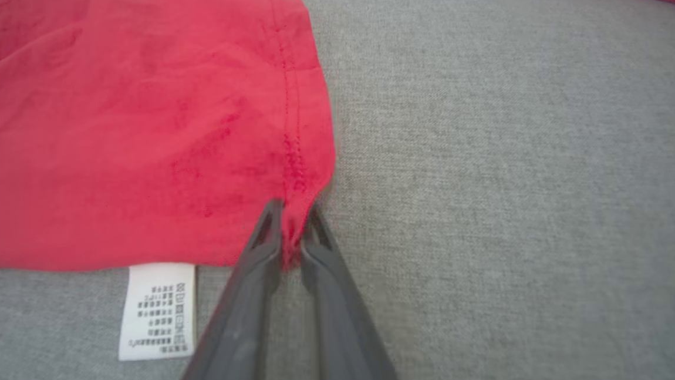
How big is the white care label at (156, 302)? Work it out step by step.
Physical size ~ 3.1 cm
Opposite edges: (156, 264), (157, 359)
Apparent size = sqrt((157 - 156)**2 + (359 - 264)**2) = 95 px
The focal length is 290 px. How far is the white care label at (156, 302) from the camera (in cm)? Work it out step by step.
Distance from the camera = focal length * physical size / apparent size = 290 * 3.1 / 95 = 9.5 cm
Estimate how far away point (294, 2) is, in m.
0.160
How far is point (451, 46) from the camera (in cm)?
14.4
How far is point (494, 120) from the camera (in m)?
0.118
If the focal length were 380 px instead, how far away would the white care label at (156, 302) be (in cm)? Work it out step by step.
Distance from the camera = focal length * physical size / apparent size = 380 * 3.1 / 95 = 12.4 cm
